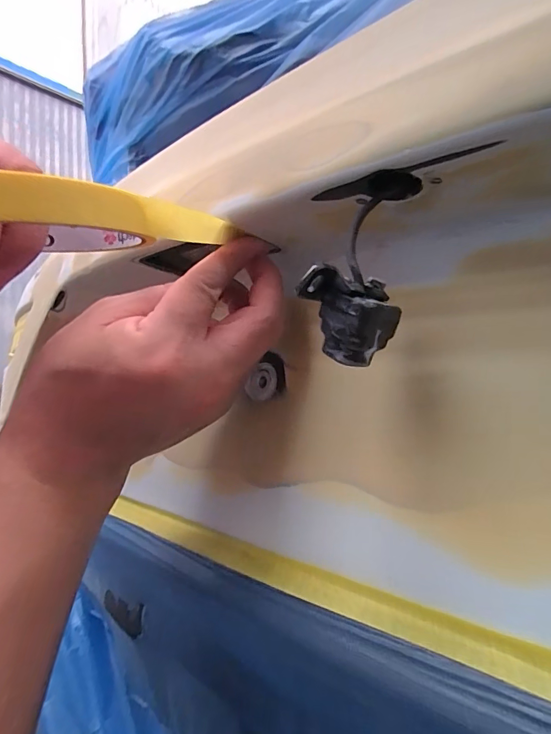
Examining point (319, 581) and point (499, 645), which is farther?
point (319, 581)

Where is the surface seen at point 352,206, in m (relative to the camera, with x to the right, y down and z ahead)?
(0.032, -0.067, 0.154)

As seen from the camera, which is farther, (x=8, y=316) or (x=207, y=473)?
(x=8, y=316)

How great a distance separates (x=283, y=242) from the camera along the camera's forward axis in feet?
0.654

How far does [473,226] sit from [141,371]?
0.490 ft

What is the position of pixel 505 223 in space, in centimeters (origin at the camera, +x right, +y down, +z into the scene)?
(9.7, -6.1, 15.0)

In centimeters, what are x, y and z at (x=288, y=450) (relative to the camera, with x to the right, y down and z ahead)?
(0.8, 4.2, 20.5)

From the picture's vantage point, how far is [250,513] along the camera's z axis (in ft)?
0.720

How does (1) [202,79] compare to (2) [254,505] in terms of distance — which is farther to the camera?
(1) [202,79]

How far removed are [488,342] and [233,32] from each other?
1.600 ft

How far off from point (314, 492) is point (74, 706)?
1.449 ft

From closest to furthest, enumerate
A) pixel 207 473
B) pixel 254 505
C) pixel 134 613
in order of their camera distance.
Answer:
pixel 254 505
pixel 207 473
pixel 134 613

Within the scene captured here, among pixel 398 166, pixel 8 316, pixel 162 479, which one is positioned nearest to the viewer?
pixel 398 166

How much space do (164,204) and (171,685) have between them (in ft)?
1.139

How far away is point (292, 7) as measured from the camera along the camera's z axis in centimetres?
38.7

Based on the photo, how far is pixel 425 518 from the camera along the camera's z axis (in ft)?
0.508

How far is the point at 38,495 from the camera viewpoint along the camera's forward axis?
171 mm

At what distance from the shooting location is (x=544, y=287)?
5.38 inches

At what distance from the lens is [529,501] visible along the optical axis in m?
0.131

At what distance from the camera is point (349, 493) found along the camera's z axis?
17.8 centimetres

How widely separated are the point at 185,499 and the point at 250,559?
6.6 centimetres

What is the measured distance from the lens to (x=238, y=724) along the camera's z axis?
0.257 m

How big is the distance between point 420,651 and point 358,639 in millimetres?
25
